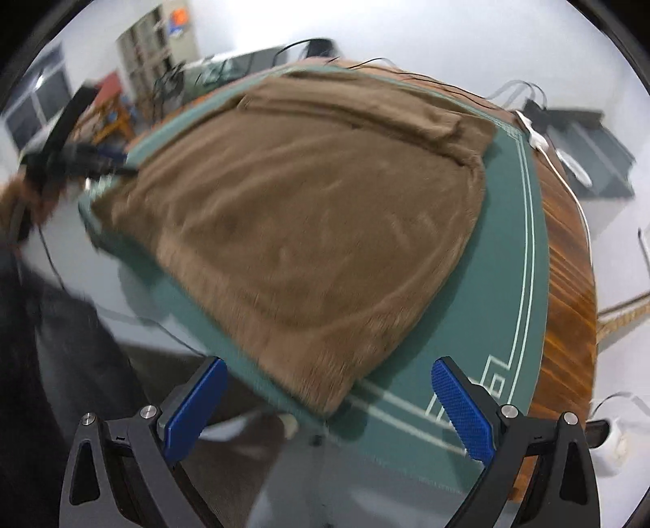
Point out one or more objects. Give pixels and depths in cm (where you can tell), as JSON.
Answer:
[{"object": "green mat", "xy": [508, 260], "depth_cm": 22.3}, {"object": "wooden table", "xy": [569, 293]}]

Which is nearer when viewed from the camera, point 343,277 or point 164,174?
point 343,277

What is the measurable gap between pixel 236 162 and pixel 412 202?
22.0 cm

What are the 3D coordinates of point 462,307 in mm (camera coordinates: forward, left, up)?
(199, -118, -17)

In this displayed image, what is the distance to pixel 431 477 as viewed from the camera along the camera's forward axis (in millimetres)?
136

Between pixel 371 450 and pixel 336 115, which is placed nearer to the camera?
pixel 371 450

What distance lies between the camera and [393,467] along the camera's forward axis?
0.467 ft

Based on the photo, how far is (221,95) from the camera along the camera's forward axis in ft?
1.553

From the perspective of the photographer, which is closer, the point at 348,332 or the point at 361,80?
the point at 348,332

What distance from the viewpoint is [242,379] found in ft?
0.568

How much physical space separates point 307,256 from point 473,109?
0.644m

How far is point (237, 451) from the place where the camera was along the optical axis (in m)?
0.147

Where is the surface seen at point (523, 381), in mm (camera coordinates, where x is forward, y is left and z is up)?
(164, -175, -85)

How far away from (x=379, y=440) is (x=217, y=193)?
28.6 cm

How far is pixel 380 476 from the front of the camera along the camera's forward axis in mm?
139

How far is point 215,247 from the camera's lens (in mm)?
219

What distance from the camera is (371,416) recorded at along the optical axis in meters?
0.161

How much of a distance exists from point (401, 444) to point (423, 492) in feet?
0.157
